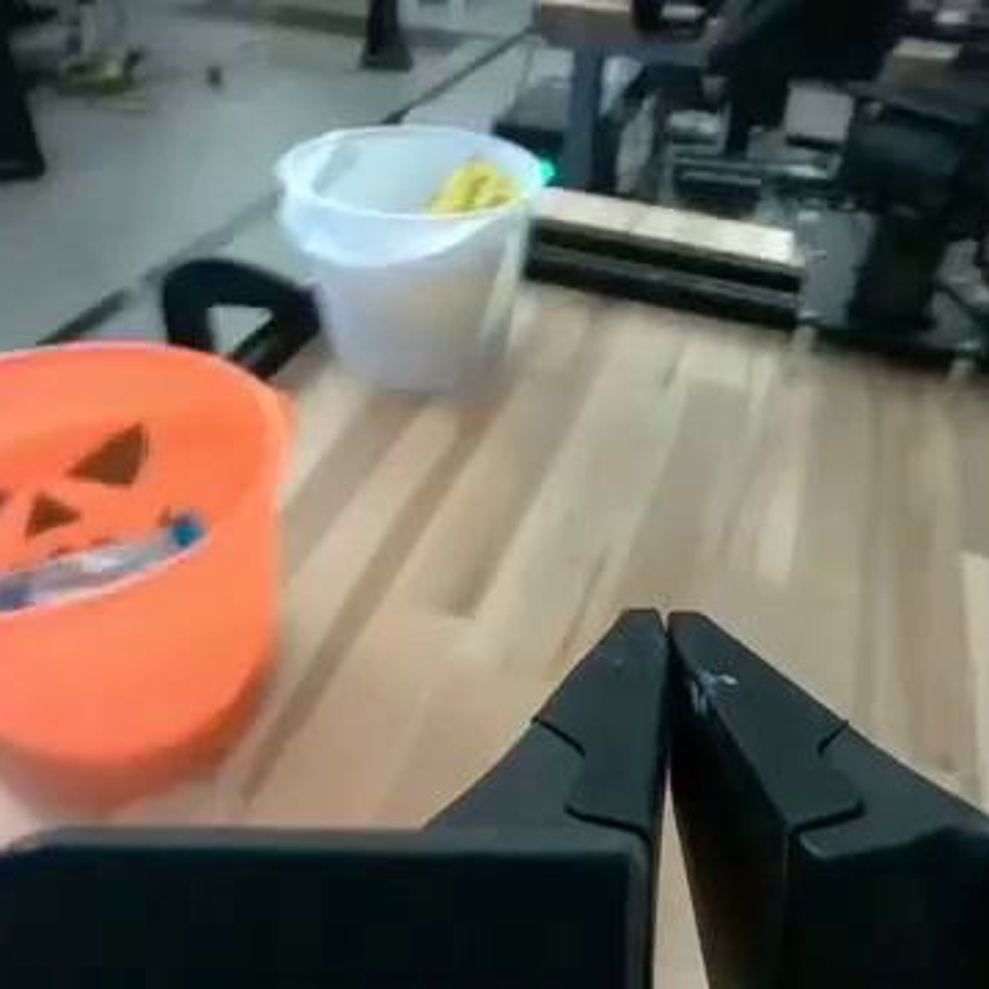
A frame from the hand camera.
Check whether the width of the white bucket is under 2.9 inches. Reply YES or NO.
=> NO
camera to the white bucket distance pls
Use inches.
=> 18.6
